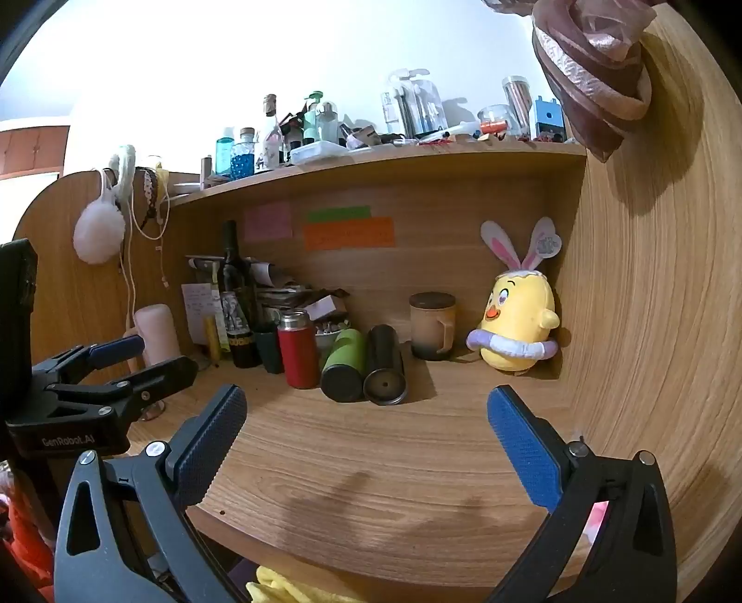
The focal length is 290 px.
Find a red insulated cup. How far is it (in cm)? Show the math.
Position in the image: (297, 342)
Endpoints: (293, 310), (304, 388)
Size in the image = sqrt((304 - 293)^2 + (388 - 310)^2) = 79 px
Actual size: about 13.1 cm
Distance = focal length * actual size / size in the image = 290 * 13.1 / 79 = 48.1 cm
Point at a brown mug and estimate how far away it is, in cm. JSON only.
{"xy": [431, 308], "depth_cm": 50.3}
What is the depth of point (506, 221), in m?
0.501
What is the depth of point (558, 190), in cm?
37.8
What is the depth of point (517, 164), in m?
0.350
